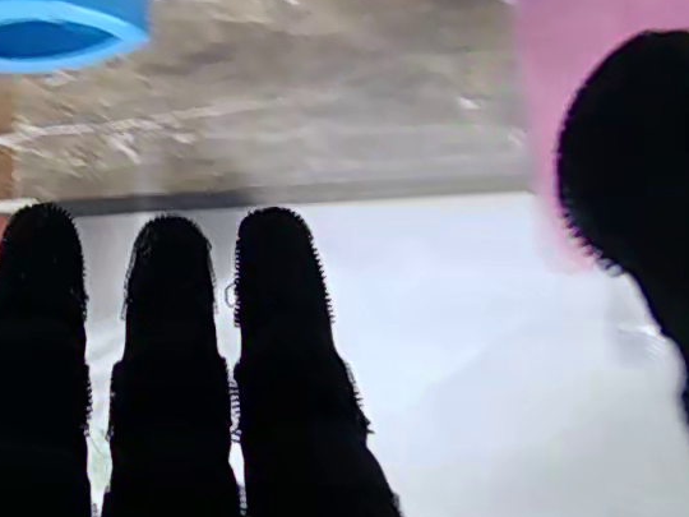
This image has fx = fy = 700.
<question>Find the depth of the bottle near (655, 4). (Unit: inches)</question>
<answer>About 8.3 inches.</answer>
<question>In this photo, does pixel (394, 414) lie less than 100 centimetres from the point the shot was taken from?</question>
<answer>Yes.</answer>
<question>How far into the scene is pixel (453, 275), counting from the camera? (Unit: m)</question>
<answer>About 0.715 metres.</answer>
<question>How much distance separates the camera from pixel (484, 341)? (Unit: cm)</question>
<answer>About 71.4 centimetres.</answer>
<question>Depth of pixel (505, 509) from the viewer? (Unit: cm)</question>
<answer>About 69.5 centimetres.</answer>
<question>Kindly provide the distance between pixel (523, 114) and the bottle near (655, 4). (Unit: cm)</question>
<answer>About 22.9 centimetres.</answer>
